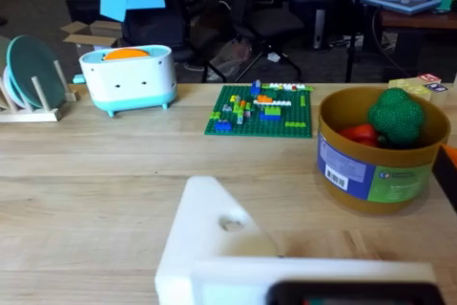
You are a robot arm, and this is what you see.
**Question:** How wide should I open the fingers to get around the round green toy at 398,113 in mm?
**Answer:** 65 millimeters.

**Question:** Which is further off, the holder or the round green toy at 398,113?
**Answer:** The holder.

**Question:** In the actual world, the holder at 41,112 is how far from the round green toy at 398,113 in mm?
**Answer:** 522 millimeters.

